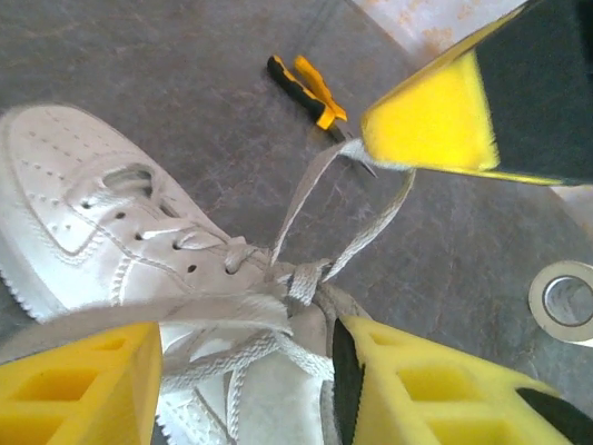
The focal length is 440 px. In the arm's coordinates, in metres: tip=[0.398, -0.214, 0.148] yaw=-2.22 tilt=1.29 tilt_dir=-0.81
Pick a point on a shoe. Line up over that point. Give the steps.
Shoe: at (81, 211)
Going straight down, the gripper lands: below the picture
Error right in the picture ≈ -0.042 m
Error up in the picture ≈ 0.074 m
Picture right, in the arm's axes = (cos(yaw), sin(yaw)) = (cos(-2.22), sin(-2.22)) = (-0.605, -0.797)
Picture up, in the arm's axes = (-sin(yaw), cos(yaw)) = (0.797, -0.605)
Move = error right × picture right + error up × picture up = -0.042 × (-0.605, -0.797) + 0.074 × (0.797, -0.605) = (0.084, -0.011) m
Goal = tip + move = (0.398, -0.214) + (0.084, -0.011) = (0.482, -0.225) m
Length of the move = √(0.084² + (-0.011)²) = 0.085 m
Lined up before the move (within 0.02 m)? 0.085 ≥ 0.02, so no
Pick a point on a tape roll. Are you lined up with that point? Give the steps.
Tape roll: at (569, 300)
Going straight down, the gripper lands: below the picture
Error right in the picture ≈ 0.361 m
Error up in the picture ≈ 0.153 m
Picture right, in the arm's axes = (cos(yaw), sin(yaw)) = (cos(-2.22), sin(-2.22)) = (-0.605, -0.797)
Picture up, in the arm's axes = (-sin(yaw), cos(yaw)) = (0.797, -0.605)
Move = error right × picture right + error up × picture up = 0.361 × (-0.605, -0.797) + 0.153 × (0.797, -0.605) = (-0.096, -0.380) m
Goal = tip + move = (0.398, -0.214) + (-0.096, -0.380) = (0.302, -0.594) m
Length of the move = √((-0.096)² + (-0.380)²) = 0.392 m
Lined up (within 0.02 m)? 0.392 ≥ 0.02, so no
